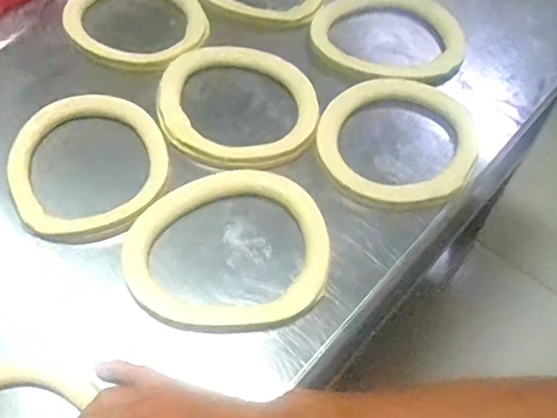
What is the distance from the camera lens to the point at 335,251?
0.526m

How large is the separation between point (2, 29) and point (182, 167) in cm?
32.6

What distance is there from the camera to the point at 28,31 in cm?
70.8

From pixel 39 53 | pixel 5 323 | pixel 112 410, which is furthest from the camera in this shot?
pixel 39 53

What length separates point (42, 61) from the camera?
68.9cm

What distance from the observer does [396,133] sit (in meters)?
0.620

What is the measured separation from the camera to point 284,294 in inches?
19.62

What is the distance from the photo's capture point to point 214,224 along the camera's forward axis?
54.2 centimetres

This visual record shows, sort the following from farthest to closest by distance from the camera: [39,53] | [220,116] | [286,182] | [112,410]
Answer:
1. [39,53]
2. [220,116]
3. [286,182]
4. [112,410]

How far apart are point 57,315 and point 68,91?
0.290 m

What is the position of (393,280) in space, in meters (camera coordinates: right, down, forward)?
(0.105, 0.065, 0.534)

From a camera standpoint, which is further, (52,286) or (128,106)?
(128,106)

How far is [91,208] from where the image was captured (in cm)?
53.9

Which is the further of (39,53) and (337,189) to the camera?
(39,53)

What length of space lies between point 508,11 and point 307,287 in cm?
53.4

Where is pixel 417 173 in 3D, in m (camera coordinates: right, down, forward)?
(0.143, -0.037, 0.600)

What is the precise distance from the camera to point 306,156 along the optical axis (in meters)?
0.580

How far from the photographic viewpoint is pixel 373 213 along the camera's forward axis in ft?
1.805

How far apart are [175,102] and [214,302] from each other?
23.3 centimetres

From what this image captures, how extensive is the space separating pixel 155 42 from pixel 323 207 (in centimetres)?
30.5

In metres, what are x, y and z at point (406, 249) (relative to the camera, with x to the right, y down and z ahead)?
(0.120, 0.037, 0.544)

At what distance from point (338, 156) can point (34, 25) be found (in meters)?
0.421

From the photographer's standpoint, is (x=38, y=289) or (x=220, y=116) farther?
(x=220, y=116)
